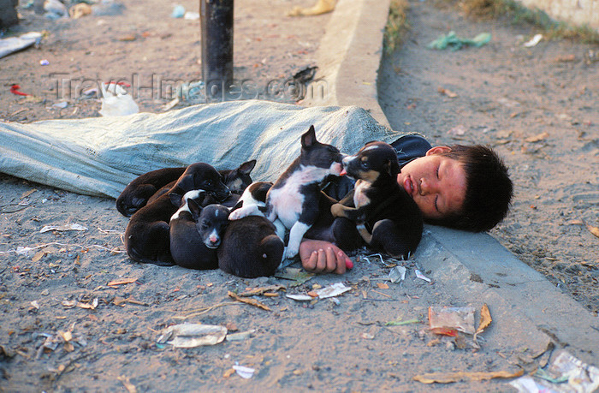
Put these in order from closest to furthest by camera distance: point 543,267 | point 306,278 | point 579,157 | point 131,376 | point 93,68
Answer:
point 131,376
point 306,278
point 543,267
point 579,157
point 93,68

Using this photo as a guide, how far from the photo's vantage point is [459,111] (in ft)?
22.3

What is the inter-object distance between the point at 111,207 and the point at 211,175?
3.25 feet

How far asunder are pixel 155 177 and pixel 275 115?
3.70ft

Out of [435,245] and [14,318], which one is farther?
[435,245]

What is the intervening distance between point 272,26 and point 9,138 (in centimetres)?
601

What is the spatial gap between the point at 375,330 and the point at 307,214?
85cm

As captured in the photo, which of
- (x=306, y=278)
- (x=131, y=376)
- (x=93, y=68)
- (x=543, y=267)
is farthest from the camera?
(x=93, y=68)

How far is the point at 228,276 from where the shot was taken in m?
3.11

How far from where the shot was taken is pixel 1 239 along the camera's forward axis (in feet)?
11.5

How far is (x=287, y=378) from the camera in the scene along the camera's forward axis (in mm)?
2396

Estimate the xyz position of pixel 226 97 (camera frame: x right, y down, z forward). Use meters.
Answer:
(-0.92, -1.25, 6.55)

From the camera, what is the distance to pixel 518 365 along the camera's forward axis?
252cm

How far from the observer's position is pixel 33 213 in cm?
387

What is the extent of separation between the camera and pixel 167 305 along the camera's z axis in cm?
288

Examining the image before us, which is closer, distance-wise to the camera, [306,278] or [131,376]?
[131,376]

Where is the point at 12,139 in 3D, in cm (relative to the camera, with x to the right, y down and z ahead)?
(-236, -47, 428)

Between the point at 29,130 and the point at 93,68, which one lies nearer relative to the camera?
the point at 29,130

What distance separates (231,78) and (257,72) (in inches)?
29.4

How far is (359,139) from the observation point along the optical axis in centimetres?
386

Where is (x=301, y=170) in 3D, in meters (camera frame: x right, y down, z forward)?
(0.01, -0.16, 3.29)

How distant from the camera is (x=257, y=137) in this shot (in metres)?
4.27

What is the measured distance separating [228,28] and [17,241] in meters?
3.74
